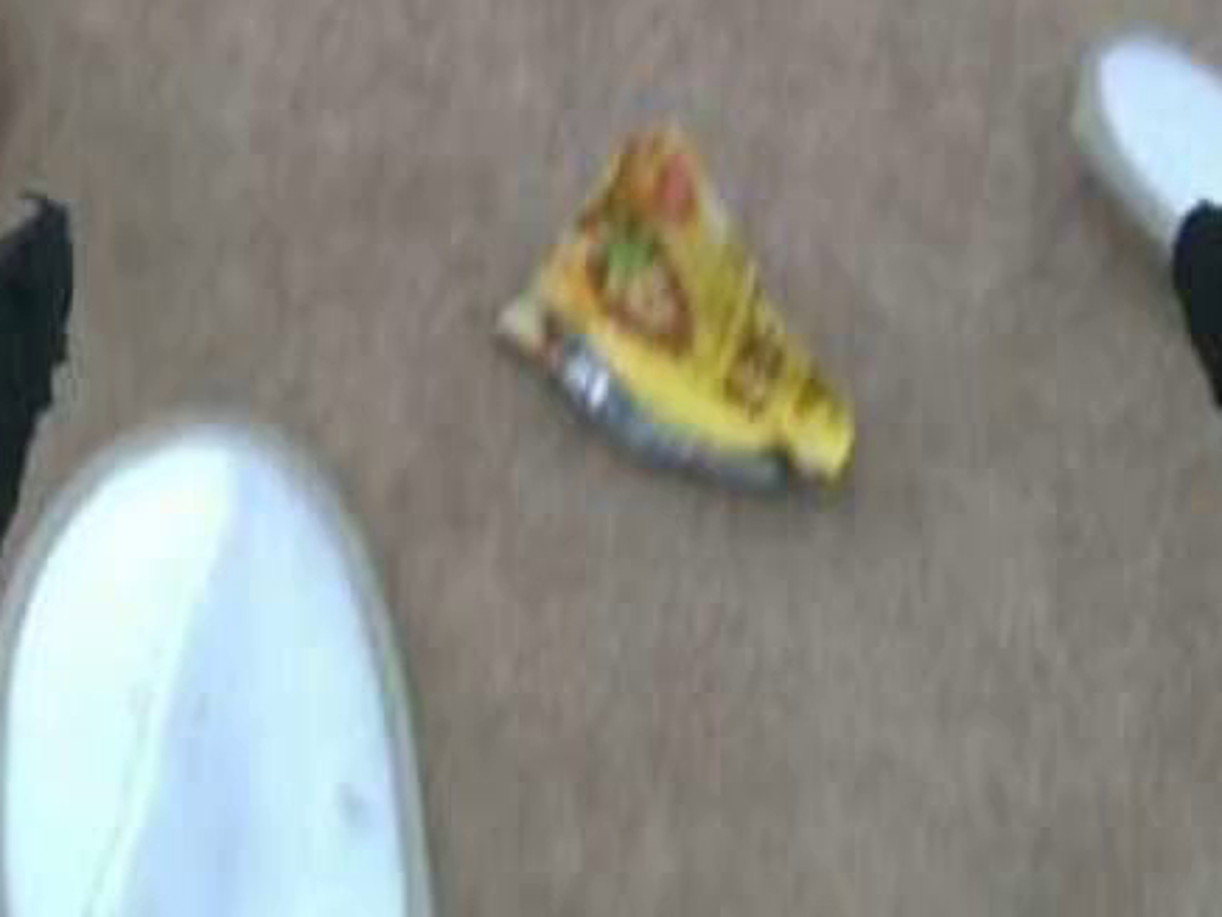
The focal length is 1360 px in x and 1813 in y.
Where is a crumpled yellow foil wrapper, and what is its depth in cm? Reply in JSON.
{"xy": [674, 323], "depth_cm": 42.2}
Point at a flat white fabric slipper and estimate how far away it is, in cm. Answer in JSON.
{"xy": [200, 825], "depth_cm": 32.4}
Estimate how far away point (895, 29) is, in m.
0.524
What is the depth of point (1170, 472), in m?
0.431
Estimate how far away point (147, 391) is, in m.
0.423
